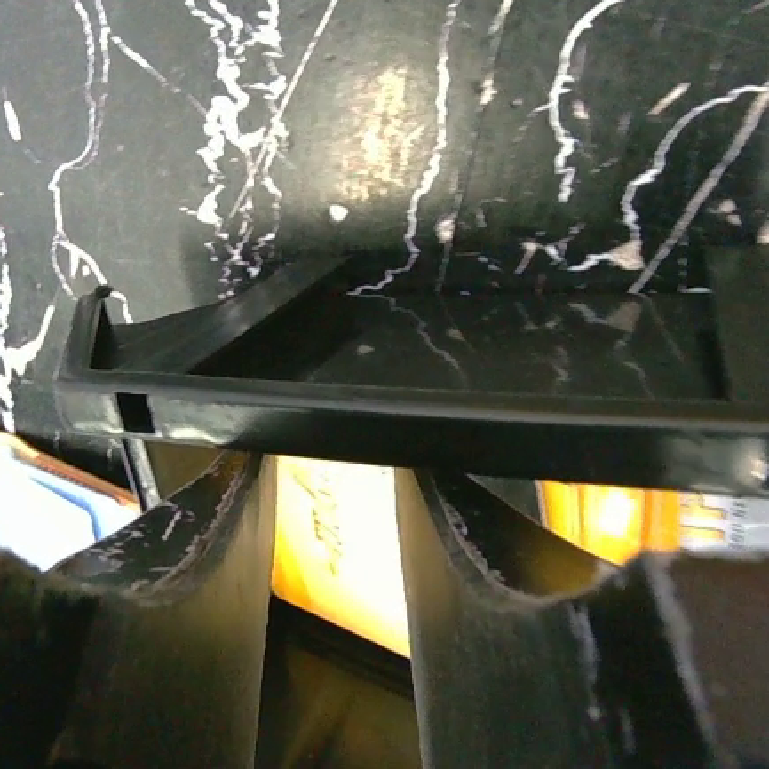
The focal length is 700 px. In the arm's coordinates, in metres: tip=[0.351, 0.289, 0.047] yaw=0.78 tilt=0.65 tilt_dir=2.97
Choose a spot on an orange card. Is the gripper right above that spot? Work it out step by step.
Orange card: at (340, 576)
Where the gripper would land: (395, 380)
Gap right in the image ~ -0.008 m
Gap up in the image ~ -0.051 m
Image right, in the arm's axes = (cos(yaw), sin(yaw)) = (cos(0.78), sin(0.78)) = (0.711, 0.703)
Image up, in the arm's axes = (-sin(yaw), cos(yaw)) = (-0.703, 0.711)
Move = gap right * image right + gap up * image up = -0.008 * (0.711, 0.703) + (-0.051) * (-0.703, 0.711) = (0.030, -0.042) m
Goal = tip + move = (0.351, 0.289) + (0.030, -0.042) = (0.381, 0.247) m
Distance to move = sqrt(0.030**2 + (-0.042)**2) = 0.052 m
Lined up (within 0.02 m)? 0.052 >= 0.02, so no
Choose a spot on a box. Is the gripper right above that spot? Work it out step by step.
Box: at (482, 423)
Where the gripper would land: (395, 380)
Gap right in the image ~ 0.039 m
Gap up in the image ~ 0.031 m (measured in the arm's xy plane; from this camera angle, the point appears below the landing spot)
Image right, in the arm's axes = (cos(yaw), sin(yaw)) = (cos(0.78), sin(0.78)) = (0.711, 0.703)
Image up, in the arm's axes = (-sin(yaw), cos(yaw)) = (-0.703, 0.711)
Move = gap right * image right + gap up * image up = 0.039 * (0.711, 0.703) + 0.031 * (-0.703, 0.711) = (0.006, 0.049) m
Goal = tip + move = (0.351, 0.289) + (0.006, 0.049) = (0.357, 0.338) m
Distance to move = sqrt(0.006**2 + 0.049**2) = 0.049 m
Lined up (within 0.02 m)? 0.049 >= 0.02, so no
